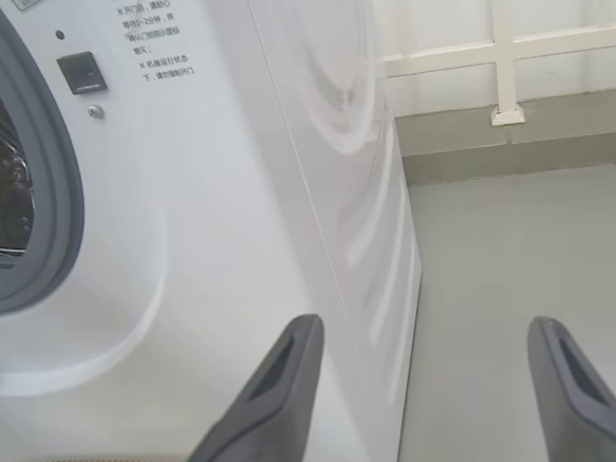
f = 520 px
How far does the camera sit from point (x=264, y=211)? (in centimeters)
33.5 centimeters

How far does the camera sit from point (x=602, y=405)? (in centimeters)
7.5 centimeters

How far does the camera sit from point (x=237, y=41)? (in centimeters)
30.7 centimeters

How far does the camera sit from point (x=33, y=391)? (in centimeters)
50.1 centimeters

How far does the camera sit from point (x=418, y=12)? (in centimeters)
115.9 centimeters

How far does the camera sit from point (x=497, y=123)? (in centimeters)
113.3 centimeters

